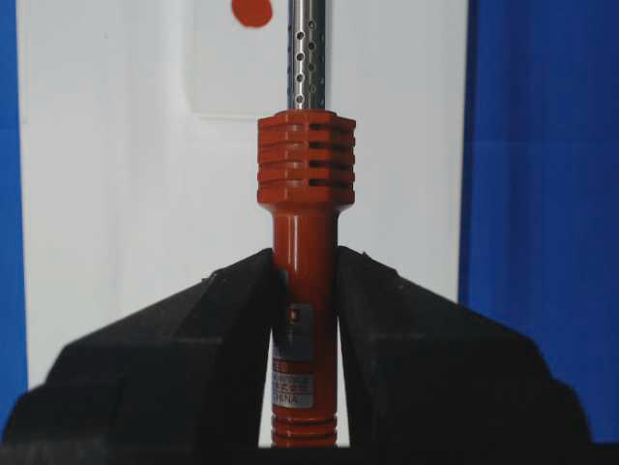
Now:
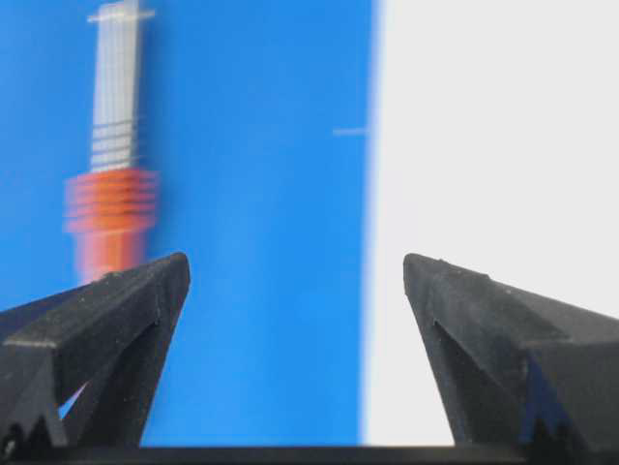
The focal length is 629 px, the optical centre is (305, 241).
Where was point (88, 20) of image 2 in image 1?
out of view
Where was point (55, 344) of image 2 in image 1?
on the gripper
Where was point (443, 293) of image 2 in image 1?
on the gripper
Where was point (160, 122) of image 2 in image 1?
out of view
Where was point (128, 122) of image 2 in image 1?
out of view
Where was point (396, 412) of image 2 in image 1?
[39, 76]
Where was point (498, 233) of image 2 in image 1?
out of view
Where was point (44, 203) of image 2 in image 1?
out of view
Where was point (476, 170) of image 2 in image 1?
out of view
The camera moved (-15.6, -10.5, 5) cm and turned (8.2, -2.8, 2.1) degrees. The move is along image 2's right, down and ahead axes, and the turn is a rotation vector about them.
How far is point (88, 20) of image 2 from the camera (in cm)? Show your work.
In image 1: out of view, so can't triangulate
Depth by eye ≈ 27.5 cm
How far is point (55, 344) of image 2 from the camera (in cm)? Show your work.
In image 1: it moves with the camera, so can't triangulate
Depth by eye ≈ 8.6 cm
